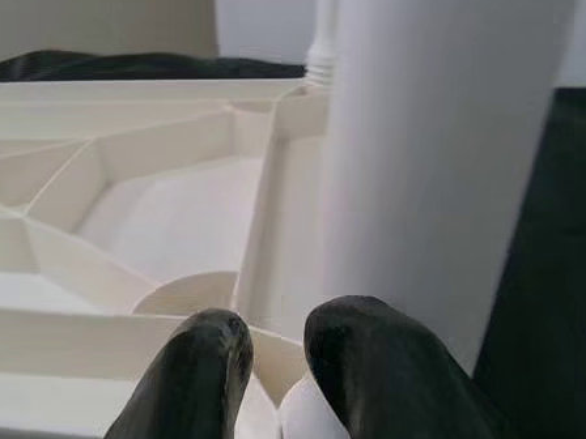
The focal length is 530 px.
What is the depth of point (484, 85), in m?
0.075
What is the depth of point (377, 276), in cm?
9.3
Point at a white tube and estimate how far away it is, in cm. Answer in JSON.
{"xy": [453, 45], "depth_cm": 7.3}
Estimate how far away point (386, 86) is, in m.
0.079
